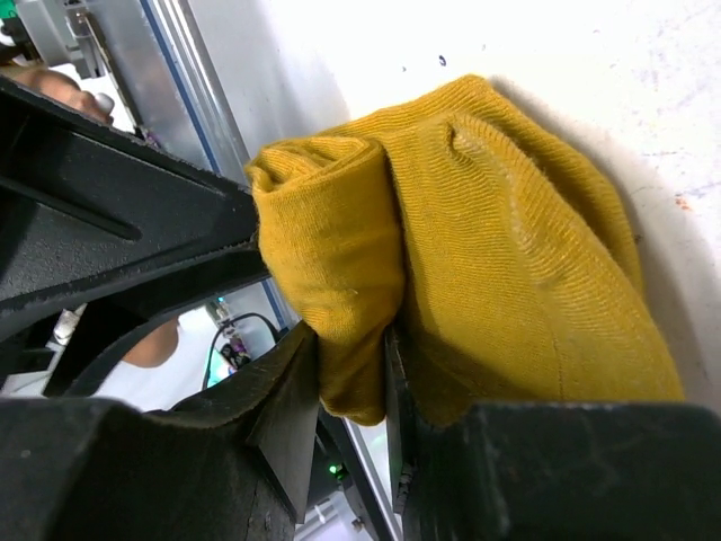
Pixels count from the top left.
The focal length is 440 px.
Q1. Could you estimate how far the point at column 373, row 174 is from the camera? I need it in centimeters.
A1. 10.3 centimeters

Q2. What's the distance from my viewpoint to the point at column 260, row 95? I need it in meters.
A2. 0.181 meters

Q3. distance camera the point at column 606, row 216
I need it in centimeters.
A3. 6.7 centimeters

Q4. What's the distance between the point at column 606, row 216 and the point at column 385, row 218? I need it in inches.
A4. 2.1 inches

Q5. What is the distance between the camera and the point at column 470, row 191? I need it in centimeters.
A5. 8.4 centimeters

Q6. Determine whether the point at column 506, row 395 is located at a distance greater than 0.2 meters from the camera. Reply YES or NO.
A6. NO

